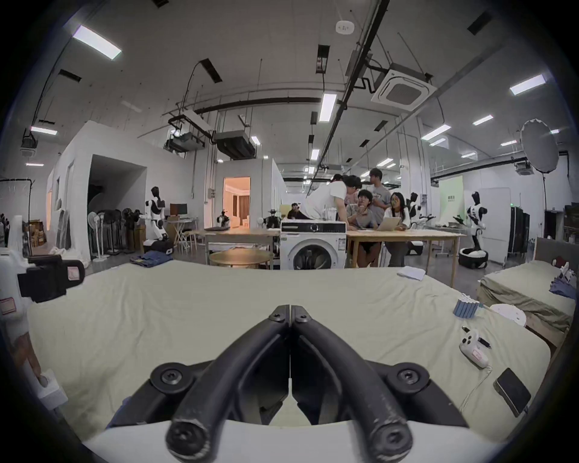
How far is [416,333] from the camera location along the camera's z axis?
352 mm

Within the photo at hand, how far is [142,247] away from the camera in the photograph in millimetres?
3586

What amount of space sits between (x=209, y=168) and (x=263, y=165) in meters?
2.085

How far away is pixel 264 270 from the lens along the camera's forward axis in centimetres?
103.3

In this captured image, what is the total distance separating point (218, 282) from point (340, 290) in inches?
22.85

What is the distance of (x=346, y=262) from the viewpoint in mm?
1547

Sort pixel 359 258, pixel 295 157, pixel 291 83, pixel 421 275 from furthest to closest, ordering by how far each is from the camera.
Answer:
pixel 295 157, pixel 291 83, pixel 359 258, pixel 421 275

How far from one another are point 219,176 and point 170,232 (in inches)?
125.56

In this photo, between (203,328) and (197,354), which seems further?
(203,328)

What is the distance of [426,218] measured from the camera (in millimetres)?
3297

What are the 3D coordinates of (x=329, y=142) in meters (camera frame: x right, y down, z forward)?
(1.498, -3.355, 5.759)

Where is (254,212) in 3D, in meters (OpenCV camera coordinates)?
(-1.328, -0.733, 6.382)

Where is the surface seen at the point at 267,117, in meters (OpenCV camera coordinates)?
(-0.955, -4.862, 6.245)

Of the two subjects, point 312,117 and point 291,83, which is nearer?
point 291,83

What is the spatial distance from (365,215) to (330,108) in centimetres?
279.6

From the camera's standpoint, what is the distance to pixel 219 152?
6272 mm

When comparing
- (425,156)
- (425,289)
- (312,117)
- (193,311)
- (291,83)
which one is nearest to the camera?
(193,311)

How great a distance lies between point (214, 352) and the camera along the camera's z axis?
12.65 inches

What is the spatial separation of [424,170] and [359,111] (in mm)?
3432

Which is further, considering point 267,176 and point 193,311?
point 267,176

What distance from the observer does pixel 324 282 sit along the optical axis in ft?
2.702

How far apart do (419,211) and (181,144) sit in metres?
7.322

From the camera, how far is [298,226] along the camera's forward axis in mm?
1468
